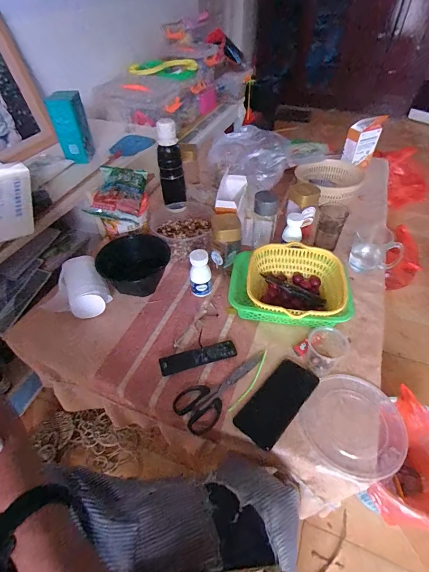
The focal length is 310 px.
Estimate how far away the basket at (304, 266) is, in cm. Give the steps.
Endpoints: (246, 281), (347, 281)
True size ≈ 22.3 cm
Size in pixels = 347 - 246 = 101 px
Distance = focal length × true size / size in pixels = 310 × 22.3 / 101 = 68.4 cm
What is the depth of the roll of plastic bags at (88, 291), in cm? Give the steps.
Endpoints: (68, 259), (98, 316)
True size ≈ 14.4 cm
Size in pixels = √((98 - 68)² + (316 - 259)²) = 64 px
Distance = focal length × true size / size in pixels = 310 × 14.4 / 64 = 69.8 cm
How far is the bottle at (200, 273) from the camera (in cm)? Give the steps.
Endpoints: (199, 249), (201, 297)
True size ≈ 10.9 cm
Size in pixels = √((201 - 199)² + (297 - 249)²) = 48 px
Distance = focal length × true size / size in pixels = 310 × 10.9 / 48 = 70.4 cm
